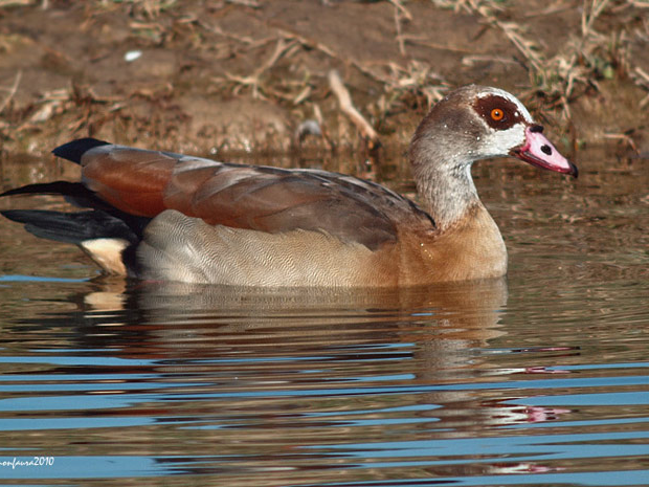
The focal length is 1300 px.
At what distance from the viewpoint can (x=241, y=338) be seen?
661 centimetres

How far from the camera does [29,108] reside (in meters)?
13.3

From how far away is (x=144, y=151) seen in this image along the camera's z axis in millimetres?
8734

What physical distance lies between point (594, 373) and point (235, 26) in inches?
358

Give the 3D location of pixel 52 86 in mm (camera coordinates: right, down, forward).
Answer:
(-2812, -1625, 13458)

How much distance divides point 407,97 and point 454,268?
5.30 metres

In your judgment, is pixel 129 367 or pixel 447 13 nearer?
pixel 129 367

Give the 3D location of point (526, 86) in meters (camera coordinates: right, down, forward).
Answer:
(2.03, -1.58, 13.11)

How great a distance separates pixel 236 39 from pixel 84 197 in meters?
5.50

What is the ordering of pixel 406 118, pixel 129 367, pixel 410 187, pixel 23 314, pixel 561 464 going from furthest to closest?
pixel 406 118 → pixel 410 187 → pixel 23 314 → pixel 129 367 → pixel 561 464

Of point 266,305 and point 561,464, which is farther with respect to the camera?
point 266,305

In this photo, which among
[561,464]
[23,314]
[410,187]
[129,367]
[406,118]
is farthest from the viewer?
[406,118]

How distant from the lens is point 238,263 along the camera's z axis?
8.26m

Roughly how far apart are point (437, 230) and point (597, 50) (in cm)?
577

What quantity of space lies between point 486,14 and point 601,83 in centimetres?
150

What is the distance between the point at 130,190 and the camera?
28.0 feet

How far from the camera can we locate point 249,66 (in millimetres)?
13628

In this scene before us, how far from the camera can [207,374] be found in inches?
229

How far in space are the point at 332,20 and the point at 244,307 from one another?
7025mm

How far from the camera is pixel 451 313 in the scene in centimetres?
731

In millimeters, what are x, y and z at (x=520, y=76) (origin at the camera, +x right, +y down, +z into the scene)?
(2029, -1721, 13475)

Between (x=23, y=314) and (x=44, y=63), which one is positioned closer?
(x=23, y=314)

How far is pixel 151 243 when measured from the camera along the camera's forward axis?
8578 millimetres
